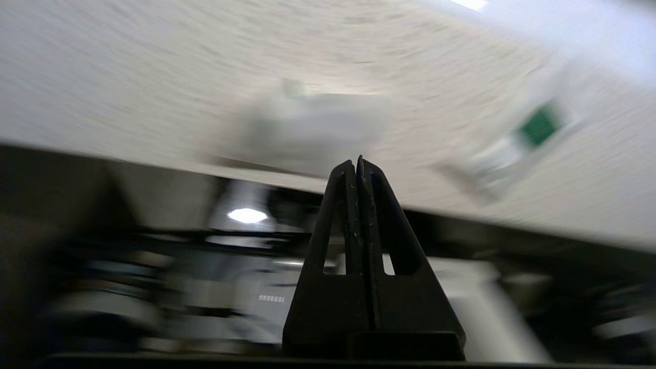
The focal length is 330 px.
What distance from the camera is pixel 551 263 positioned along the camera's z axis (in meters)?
0.475

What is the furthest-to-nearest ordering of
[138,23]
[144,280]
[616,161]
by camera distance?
[144,280] > [616,161] > [138,23]

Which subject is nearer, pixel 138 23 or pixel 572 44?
pixel 138 23

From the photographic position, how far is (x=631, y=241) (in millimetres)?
327

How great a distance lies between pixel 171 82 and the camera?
0.185 meters

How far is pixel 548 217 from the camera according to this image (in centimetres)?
28.4

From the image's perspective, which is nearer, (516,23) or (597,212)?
(516,23)

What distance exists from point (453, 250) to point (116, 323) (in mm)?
392

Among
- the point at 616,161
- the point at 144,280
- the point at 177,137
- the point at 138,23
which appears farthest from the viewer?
the point at 144,280

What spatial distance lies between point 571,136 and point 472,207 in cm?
8.6

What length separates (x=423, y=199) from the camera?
253mm

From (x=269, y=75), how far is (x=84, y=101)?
103 mm

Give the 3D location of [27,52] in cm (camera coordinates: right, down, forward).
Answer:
(-15.1, -6.8, 16.8)

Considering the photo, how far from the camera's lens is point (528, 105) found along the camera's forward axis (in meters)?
0.223

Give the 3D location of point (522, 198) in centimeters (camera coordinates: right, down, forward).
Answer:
(15.7, 0.8, 26.9)

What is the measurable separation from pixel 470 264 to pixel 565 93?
0.266m

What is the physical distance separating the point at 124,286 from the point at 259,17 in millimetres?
285

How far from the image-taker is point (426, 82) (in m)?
0.206

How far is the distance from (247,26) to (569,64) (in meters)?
0.202

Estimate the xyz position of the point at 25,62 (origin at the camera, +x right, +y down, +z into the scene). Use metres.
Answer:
(-0.155, -0.064, 0.171)

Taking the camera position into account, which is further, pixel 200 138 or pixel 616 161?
pixel 616 161

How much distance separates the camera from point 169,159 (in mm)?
208

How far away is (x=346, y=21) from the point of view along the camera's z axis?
181mm
